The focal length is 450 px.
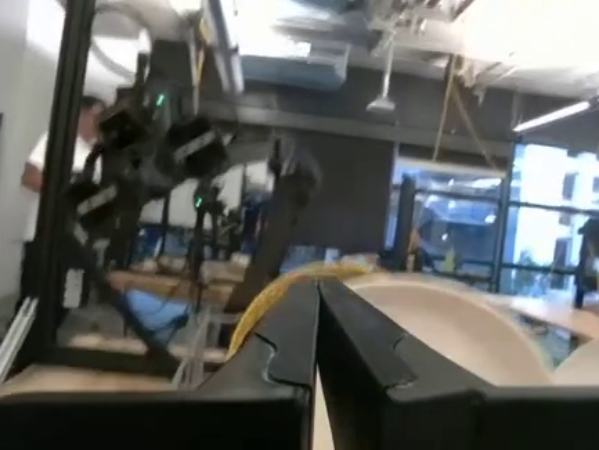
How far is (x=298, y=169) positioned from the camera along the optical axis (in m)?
0.80

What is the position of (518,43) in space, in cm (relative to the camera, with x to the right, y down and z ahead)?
(191.5, -159.1, 396.6)

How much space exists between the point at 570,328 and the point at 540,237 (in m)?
2.19

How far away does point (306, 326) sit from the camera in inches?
3.08

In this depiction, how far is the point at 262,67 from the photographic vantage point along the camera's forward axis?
453.4 centimetres

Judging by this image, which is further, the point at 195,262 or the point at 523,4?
the point at 523,4

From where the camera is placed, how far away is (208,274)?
2.21 meters

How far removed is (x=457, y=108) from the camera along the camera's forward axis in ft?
15.86

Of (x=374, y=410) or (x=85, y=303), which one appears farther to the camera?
(x=85, y=303)

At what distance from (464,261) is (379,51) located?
2235 mm

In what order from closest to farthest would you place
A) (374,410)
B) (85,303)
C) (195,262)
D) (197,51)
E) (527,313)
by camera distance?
(374,410) < (85,303) < (195,262) < (527,313) < (197,51)

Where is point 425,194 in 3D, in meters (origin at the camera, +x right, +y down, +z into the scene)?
(1.311, -0.320, 4.754)

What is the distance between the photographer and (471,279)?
184.21 inches

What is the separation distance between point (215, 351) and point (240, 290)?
0.17m

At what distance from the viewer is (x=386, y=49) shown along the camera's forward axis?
13.574 ft

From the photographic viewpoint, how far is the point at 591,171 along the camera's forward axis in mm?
4711

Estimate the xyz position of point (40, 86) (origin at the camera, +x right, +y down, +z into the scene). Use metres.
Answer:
(-2.248, -1.201, 3.808)

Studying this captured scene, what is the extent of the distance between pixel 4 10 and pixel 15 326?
412.0 centimetres

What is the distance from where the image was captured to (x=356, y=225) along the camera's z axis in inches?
185.34

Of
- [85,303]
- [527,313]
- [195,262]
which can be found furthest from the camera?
[527,313]

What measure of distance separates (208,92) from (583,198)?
4.06m

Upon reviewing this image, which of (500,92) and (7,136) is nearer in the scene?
(7,136)

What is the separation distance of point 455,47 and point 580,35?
38.42 inches
